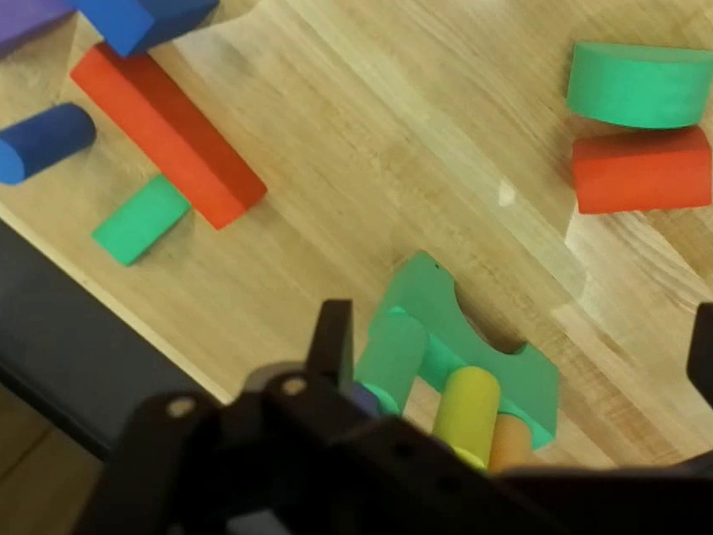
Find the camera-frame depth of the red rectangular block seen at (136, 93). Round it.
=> 43 cm
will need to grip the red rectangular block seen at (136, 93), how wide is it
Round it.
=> 5 cm
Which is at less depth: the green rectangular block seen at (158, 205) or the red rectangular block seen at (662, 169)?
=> the red rectangular block
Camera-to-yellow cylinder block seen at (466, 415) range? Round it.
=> 39 cm
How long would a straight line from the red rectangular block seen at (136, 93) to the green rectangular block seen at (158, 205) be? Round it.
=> 10 cm
